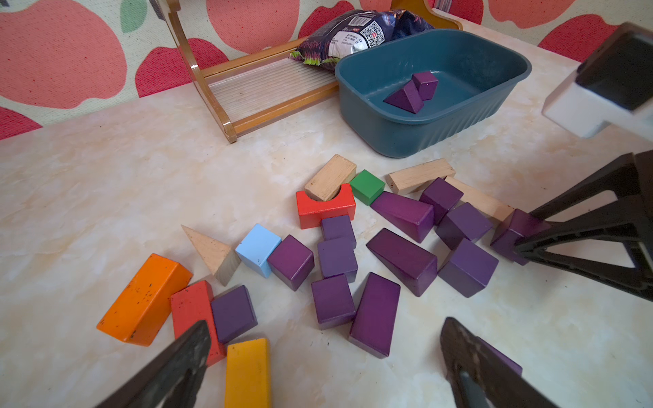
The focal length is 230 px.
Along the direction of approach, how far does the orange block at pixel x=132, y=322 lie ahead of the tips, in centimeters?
5.1 cm.

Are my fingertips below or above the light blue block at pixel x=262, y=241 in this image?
Below.

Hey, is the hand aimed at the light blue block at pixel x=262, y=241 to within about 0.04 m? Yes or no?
No.

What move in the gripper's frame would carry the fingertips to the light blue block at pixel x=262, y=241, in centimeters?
5.4 cm left, 3.5 cm down and 10.3 cm forward.

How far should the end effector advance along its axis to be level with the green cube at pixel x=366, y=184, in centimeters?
17.3 cm.

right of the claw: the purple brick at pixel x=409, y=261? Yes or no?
Yes.

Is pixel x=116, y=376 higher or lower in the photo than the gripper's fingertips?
Lower.

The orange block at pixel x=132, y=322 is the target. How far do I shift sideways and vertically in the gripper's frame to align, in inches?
5.5 in left and 2.6 in down.

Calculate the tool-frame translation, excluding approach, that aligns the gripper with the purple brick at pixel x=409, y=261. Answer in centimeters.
7.7 cm right and 4.9 cm down.

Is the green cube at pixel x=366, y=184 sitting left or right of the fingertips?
Right.

